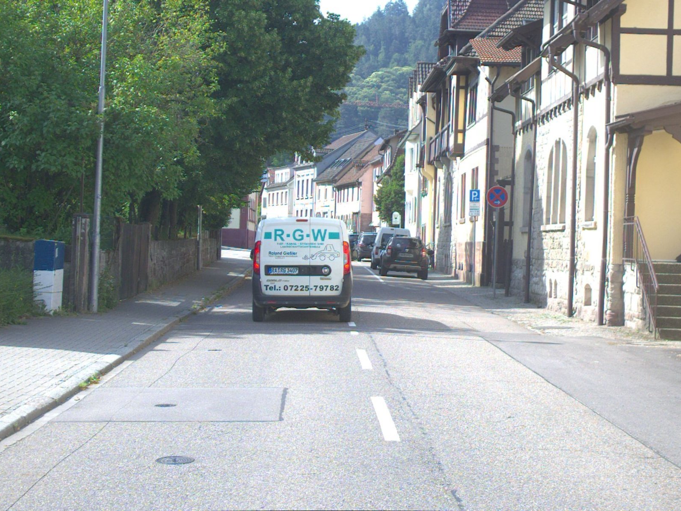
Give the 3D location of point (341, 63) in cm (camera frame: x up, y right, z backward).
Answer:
(533, 3, -4077)

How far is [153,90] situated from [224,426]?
14.6 meters

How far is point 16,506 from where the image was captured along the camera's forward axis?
8.14 meters

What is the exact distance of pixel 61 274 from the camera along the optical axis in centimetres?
2334

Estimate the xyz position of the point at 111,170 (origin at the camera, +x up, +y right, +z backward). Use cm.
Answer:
(144, -389, -2472)

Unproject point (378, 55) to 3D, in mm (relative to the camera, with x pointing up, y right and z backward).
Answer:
(5839, 1118, -42876)

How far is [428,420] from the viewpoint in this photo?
40.7 feet

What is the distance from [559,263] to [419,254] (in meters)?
21.4

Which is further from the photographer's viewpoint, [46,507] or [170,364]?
[170,364]

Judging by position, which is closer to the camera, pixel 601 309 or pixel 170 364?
pixel 170 364

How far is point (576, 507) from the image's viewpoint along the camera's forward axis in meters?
8.57

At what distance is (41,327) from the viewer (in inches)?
801

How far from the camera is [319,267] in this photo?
2477 cm

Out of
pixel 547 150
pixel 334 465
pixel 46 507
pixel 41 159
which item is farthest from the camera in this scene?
pixel 547 150

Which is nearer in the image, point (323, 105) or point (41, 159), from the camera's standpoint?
point (41, 159)

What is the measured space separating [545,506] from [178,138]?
1706 cm

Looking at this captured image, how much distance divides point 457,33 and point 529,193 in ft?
56.8

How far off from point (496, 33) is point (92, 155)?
30.9m

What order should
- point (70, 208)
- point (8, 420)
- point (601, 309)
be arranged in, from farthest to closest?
point (601, 309) → point (70, 208) → point (8, 420)

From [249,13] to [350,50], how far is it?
4011 mm

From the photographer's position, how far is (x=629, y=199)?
27.0 meters

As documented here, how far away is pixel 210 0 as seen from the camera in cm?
3564

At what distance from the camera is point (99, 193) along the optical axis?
2601 cm
